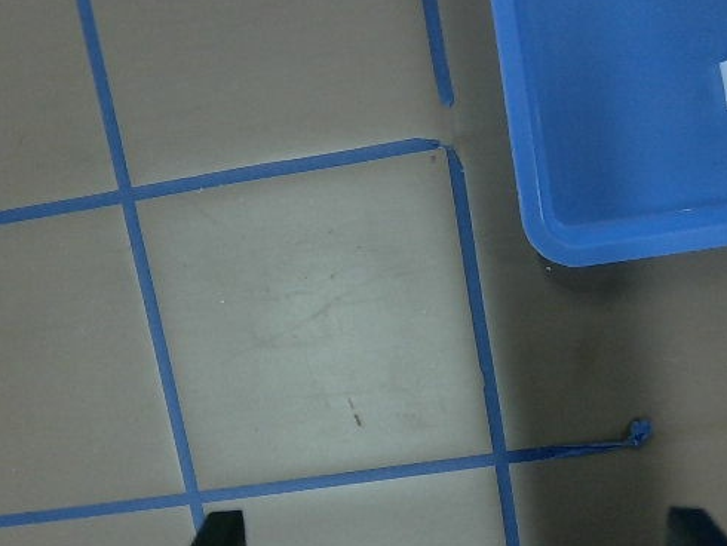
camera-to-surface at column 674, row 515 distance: 0.139 m
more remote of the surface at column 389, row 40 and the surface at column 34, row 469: The surface at column 34, row 469
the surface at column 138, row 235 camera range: 0.522 m
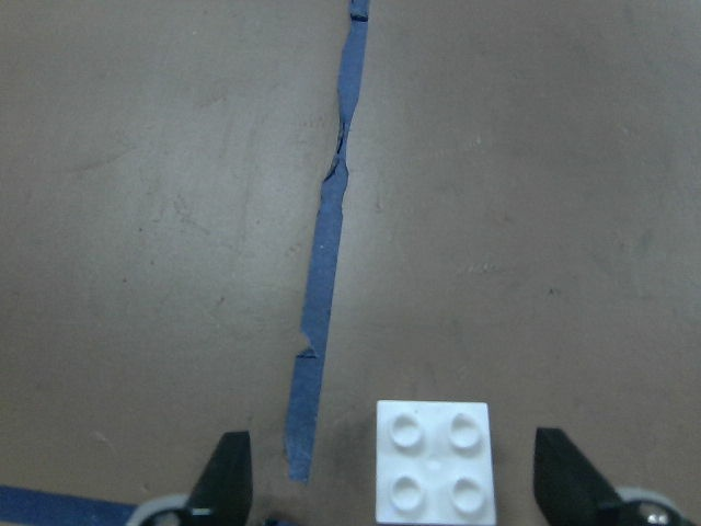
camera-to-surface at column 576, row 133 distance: 0.205 m
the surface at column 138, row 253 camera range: 0.196 m
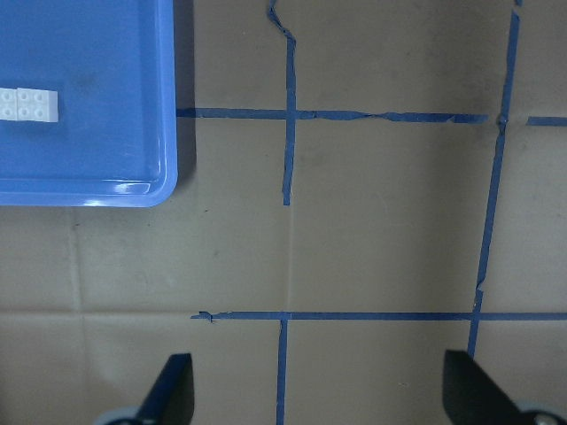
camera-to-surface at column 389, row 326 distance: 0.513 m
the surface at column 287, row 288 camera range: 0.497 m
